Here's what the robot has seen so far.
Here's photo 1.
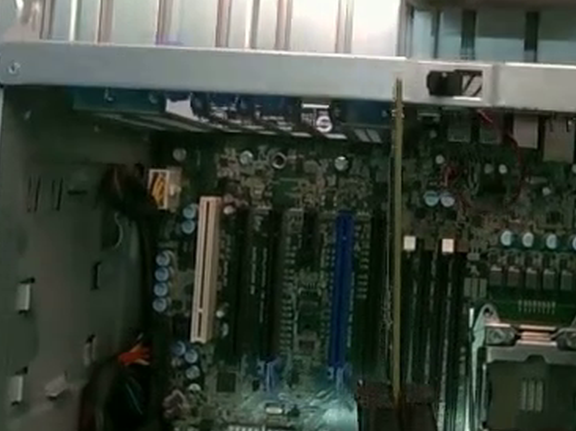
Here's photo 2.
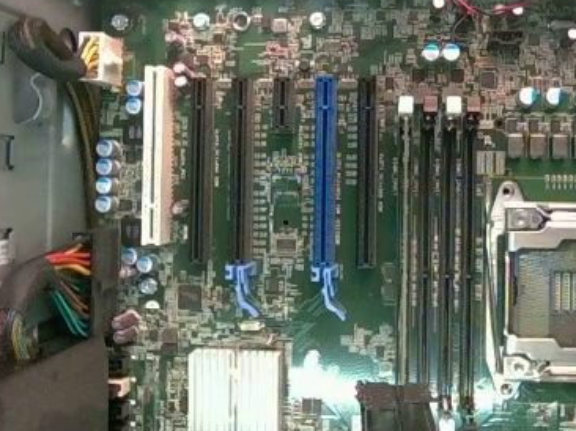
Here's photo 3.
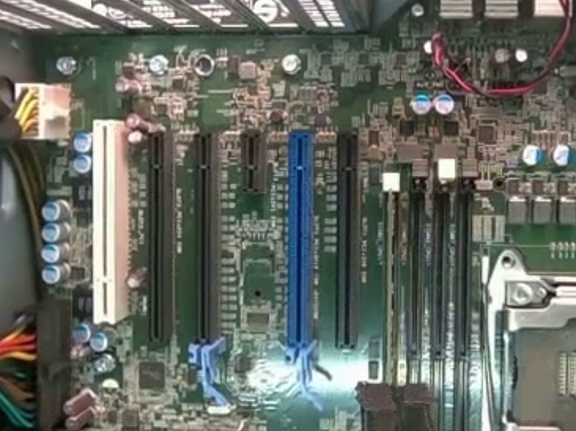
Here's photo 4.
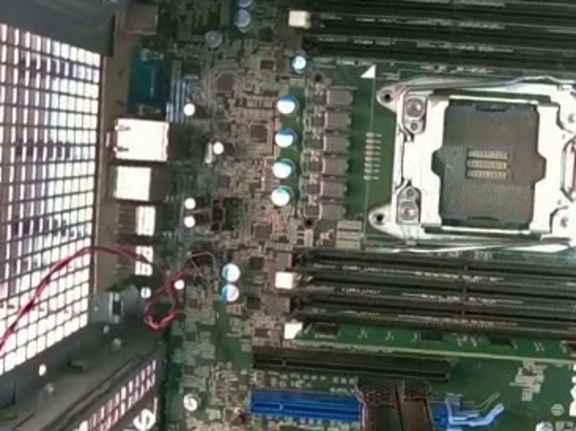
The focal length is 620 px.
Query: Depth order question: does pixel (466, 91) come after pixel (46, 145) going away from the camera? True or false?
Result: true
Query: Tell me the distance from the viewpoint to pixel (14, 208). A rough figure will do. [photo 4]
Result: 21 cm
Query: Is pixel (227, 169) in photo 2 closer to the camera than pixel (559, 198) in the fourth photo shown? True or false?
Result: false
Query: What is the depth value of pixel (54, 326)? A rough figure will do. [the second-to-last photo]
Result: 28 cm
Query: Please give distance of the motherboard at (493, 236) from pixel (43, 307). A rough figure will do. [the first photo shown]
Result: 24 cm
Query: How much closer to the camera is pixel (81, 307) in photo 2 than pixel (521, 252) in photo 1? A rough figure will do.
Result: 5 cm
